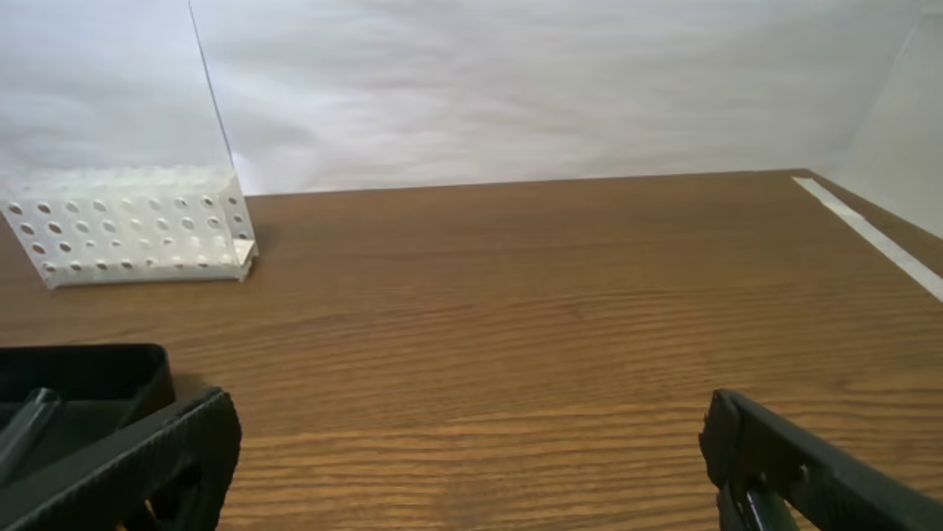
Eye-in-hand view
Should the end effector go left or right so it's aligned with the white perforated plastic test-tube rack located at [128, 223]?
a: right
b: left
=> b: left
How far ahead, along the approach direction, is the white perforated plastic test-tube rack located at [128, 223] from the gripper fingers?
a: 47.2 centimetres
b: 20.3 centimetres
c: 31.0 centimetres
d: 72.1 centimetres
=> c: 31.0 centimetres
